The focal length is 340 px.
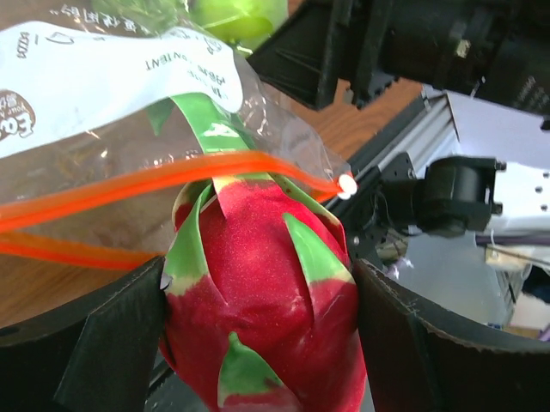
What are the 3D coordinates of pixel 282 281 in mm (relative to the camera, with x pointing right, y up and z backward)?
(1, -24, -111)

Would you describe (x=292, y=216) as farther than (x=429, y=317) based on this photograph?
Yes

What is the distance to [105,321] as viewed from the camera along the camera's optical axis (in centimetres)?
8.4

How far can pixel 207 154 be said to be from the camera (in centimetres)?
13.7

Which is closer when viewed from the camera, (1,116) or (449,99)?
(1,116)

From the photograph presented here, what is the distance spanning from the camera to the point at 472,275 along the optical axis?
68.9 centimetres

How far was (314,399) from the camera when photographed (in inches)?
4.43

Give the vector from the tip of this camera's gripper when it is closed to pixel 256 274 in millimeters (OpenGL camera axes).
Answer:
(0, 2, 36)

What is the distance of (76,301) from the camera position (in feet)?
0.302

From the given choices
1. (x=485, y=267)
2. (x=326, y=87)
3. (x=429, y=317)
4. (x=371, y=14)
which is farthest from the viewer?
(x=485, y=267)

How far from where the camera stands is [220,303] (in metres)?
0.106

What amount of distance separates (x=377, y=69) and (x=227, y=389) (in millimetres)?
184

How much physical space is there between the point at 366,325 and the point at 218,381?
0.052 metres

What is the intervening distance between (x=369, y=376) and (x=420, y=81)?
172 mm

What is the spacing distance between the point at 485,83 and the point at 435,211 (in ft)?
0.685

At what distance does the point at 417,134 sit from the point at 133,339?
0.558m

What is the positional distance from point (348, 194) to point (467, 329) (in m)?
0.185

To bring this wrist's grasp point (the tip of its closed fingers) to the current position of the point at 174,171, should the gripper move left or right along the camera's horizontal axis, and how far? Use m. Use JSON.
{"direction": "left", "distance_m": 0.034}

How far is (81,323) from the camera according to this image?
75 millimetres

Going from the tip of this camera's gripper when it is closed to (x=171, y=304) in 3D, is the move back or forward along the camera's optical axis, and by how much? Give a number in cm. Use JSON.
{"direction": "back", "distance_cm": 3.0}

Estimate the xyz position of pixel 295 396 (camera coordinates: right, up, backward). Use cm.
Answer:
(0.5, -6.3, -11.1)

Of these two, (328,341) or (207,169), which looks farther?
(207,169)

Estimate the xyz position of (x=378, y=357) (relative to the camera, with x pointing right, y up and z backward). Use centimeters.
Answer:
(3.0, -4.5, -10.1)

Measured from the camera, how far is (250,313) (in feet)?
0.344

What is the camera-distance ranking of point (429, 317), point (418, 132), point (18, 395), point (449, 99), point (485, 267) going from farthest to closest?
point (485, 267) > point (449, 99) > point (418, 132) > point (429, 317) > point (18, 395)

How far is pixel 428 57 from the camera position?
0.611 ft

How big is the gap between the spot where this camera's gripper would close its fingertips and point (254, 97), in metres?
0.120
